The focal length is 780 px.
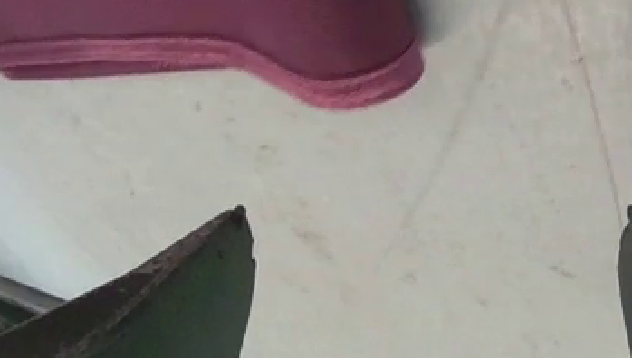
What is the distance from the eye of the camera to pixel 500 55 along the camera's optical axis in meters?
0.16

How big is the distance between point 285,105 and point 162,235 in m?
0.14

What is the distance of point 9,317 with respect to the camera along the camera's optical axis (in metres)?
0.58

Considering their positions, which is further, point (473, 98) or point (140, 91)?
point (140, 91)

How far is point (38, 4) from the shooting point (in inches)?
9.94

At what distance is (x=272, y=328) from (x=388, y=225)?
0.409 ft

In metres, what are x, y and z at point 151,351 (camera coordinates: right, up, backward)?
(-0.020, -0.022, -0.104)

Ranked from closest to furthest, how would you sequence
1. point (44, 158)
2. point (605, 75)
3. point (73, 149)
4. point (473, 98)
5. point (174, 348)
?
1. point (174, 348)
2. point (605, 75)
3. point (473, 98)
4. point (73, 149)
5. point (44, 158)

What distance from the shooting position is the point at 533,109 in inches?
6.40

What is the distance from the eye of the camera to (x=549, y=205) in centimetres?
18.0

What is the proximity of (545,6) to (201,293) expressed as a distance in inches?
3.19

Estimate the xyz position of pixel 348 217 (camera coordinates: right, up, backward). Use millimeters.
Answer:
(11, -12, -239)

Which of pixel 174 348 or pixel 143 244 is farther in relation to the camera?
pixel 143 244

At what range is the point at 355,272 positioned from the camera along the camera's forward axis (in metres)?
0.26

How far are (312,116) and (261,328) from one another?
6.04 inches

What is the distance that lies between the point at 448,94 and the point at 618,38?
47 millimetres

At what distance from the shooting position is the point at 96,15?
0.24 m

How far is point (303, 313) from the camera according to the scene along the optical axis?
309 mm

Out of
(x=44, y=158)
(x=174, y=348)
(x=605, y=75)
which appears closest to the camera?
(x=174, y=348)

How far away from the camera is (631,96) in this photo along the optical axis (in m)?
0.14

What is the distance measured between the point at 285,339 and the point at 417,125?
0.557 feet

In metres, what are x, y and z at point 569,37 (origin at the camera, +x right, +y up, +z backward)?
(0.049, 0.027, -0.144)

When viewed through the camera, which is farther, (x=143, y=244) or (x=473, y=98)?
(x=143, y=244)
